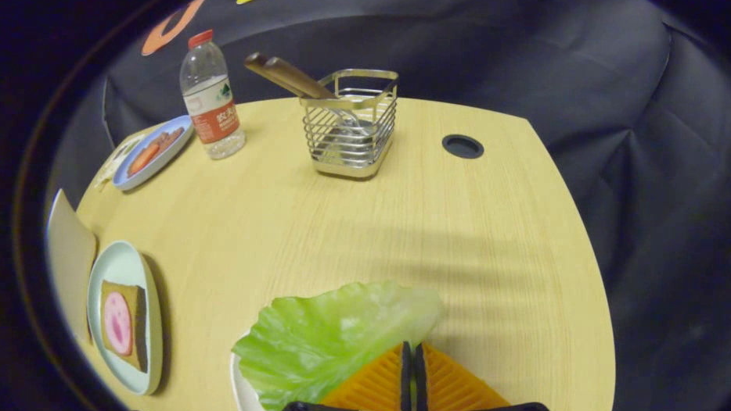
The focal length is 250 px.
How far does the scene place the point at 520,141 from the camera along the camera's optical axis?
32.4cm

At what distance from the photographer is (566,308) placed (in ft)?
0.49

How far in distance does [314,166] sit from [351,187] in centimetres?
5.2

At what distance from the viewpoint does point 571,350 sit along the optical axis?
0.390ft

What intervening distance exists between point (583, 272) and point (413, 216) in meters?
0.19

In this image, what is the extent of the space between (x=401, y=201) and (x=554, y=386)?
241 mm

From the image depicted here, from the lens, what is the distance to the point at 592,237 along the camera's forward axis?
0.46 meters

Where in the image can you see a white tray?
(243,398)

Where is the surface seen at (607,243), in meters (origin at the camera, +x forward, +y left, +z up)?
(0.403, -0.596, -0.086)

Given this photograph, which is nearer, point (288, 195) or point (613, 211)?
point (288, 195)

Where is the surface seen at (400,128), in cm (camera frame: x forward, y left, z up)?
(33.9, -4.4, 12.6)

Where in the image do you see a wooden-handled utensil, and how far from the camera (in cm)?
[286,74], 14.9 cm

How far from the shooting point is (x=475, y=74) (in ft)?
1.50

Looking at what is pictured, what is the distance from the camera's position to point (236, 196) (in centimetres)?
26.7

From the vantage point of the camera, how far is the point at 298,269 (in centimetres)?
19.8

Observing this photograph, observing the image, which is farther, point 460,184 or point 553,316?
point 460,184

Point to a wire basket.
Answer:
(351, 127)

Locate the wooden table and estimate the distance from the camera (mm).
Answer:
[413, 209], 240 mm

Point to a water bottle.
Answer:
[210,96]

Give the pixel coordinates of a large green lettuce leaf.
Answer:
(327, 335)

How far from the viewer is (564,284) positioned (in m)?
0.17

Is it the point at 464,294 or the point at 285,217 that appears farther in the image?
the point at 285,217

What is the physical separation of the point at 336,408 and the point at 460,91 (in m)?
0.63
